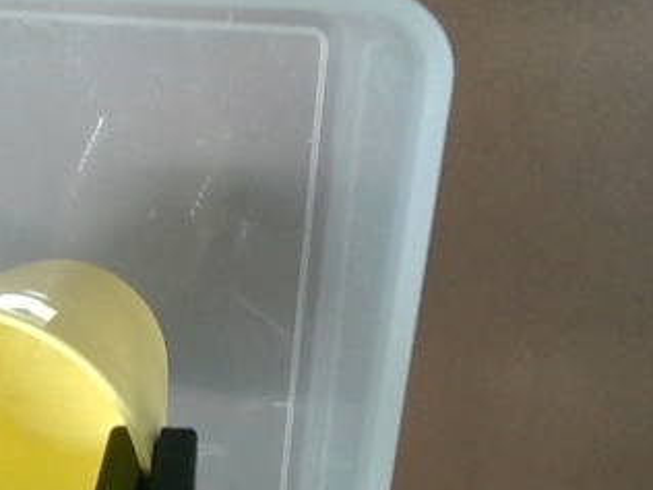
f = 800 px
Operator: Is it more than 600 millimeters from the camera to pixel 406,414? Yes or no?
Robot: no
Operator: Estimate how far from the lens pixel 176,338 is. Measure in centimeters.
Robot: It's roughly 26.4 centimeters from the lens.
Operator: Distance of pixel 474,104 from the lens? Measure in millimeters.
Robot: Close to 242 millimeters.
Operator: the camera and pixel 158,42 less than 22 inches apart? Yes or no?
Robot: yes
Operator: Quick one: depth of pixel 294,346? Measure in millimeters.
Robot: The camera is 267 millimeters from pixel 294,346.
